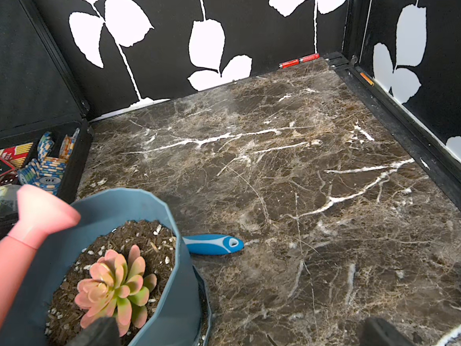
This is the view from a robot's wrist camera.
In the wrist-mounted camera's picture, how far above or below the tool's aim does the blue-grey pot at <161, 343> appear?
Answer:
down by 9.1cm
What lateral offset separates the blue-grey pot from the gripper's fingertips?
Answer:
left by 5.2cm
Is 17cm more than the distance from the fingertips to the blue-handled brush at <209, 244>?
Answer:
no
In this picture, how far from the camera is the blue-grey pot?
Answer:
18.4cm
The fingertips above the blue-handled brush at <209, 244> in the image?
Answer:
no
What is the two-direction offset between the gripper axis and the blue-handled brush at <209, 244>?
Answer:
left by 3.4cm; down by 12.1cm
